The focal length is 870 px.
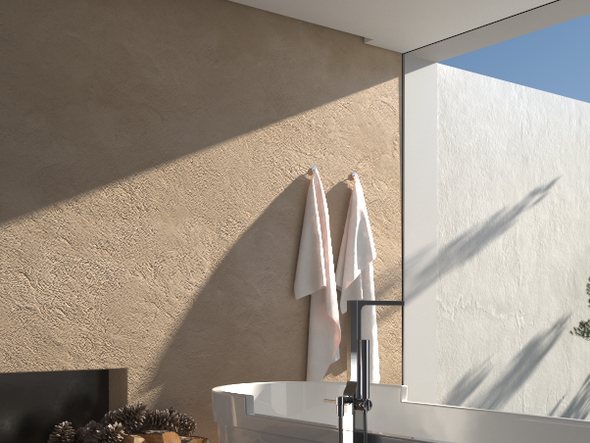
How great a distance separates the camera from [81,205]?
16.3ft

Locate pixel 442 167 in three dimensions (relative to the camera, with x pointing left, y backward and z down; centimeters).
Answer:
(-114, -676, -42)

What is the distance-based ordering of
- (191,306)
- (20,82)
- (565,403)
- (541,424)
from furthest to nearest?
(565,403)
(191,306)
(20,82)
(541,424)

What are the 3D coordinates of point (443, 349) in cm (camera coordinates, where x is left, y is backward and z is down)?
(-115, -661, 99)

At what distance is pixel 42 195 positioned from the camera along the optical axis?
484cm

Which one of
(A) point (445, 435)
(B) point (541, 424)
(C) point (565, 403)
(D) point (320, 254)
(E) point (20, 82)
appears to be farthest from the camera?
(C) point (565, 403)

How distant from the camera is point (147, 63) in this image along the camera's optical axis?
5315 millimetres

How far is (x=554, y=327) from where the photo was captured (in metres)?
7.45

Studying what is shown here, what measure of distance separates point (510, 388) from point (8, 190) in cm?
432

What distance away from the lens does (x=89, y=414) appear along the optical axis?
5.12m

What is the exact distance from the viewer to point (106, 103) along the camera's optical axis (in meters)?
5.13

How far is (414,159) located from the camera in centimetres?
657

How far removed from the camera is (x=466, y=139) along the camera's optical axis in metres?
6.94

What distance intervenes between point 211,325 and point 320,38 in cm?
215

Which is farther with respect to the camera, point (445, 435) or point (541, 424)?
point (445, 435)

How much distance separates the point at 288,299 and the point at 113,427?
150 cm

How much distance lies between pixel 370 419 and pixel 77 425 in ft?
6.33

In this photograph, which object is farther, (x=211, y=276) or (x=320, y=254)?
(x=320, y=254)

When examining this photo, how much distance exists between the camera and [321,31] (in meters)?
6.14

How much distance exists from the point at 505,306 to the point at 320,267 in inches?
81.6

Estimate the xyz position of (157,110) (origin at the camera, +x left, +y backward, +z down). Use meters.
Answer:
(0.82, -5.32, -0.66)

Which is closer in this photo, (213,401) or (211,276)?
(213,401)

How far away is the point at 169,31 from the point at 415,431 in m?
2.92
